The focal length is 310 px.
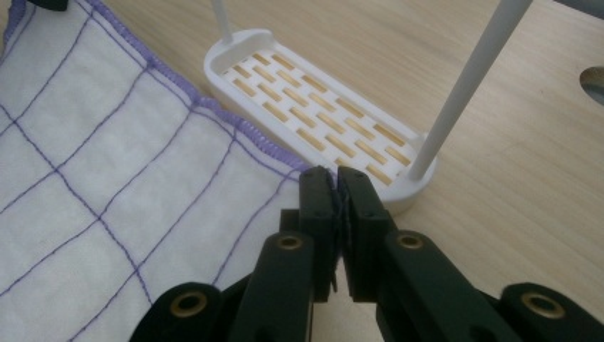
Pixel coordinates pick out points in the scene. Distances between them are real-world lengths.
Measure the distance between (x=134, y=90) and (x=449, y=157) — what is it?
222 mm

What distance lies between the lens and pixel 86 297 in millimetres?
156

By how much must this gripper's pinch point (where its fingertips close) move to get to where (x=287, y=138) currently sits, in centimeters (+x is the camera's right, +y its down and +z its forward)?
(-1.7, -2.7, 6.3)

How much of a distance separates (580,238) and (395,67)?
0.517ft

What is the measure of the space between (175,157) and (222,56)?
0.252 ft

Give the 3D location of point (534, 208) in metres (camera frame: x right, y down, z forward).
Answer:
(0.135, 0.021, 0.176)

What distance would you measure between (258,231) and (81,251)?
0.097 m

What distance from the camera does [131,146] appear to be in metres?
0.203

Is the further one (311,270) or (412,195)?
(412,195)

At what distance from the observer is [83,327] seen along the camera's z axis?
0.149 metres

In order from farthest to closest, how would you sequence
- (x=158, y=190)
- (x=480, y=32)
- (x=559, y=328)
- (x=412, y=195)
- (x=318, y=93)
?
(x=480, y=32) > (x=318, y=93) > (x=158, y=190) > (x=412, y=195) > (x=559, y=328)

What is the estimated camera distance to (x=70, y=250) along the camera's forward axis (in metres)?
0.168

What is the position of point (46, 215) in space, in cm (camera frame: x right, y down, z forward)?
(-14.9, 2.6, 17.9)

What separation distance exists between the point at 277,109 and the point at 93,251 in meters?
0.134

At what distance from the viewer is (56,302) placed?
0.508ft

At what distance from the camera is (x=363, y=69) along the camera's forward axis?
236 mm

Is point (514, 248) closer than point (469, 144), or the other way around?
point (514, 248)

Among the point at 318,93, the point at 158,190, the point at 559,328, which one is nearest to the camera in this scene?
the point at 559,328

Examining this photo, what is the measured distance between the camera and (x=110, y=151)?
0.661 feet

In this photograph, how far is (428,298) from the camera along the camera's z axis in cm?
5.4

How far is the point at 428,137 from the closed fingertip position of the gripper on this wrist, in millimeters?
57

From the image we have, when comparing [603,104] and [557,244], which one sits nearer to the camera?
[557,244]

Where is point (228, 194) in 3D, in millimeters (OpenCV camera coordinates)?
(-42, 13, 179)

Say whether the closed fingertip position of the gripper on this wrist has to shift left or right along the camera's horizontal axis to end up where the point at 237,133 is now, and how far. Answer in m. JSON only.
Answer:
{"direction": "left", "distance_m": 0.049}

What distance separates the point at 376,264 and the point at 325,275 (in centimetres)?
1.3

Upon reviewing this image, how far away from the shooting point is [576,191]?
18.2cm

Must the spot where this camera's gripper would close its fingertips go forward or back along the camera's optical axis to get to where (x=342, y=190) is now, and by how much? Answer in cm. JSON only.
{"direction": "back", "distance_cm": 1.8}
